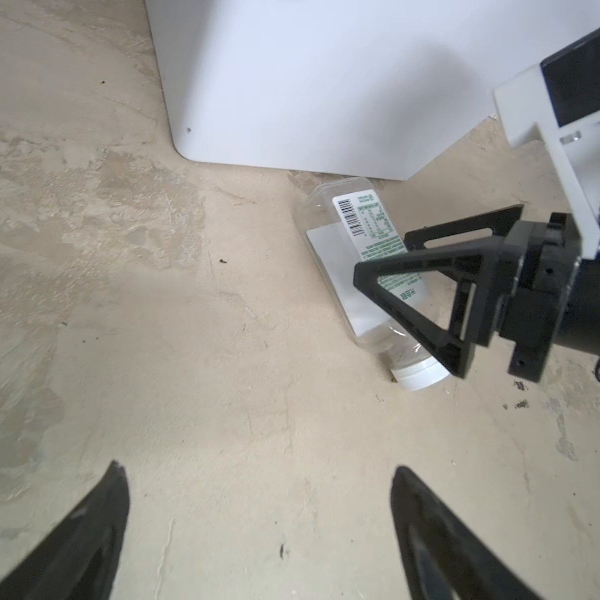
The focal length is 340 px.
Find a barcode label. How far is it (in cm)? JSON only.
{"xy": [350, 215], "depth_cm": 25.2}
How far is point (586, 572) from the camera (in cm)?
28.5
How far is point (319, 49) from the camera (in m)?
0.203
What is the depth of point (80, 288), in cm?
19.3
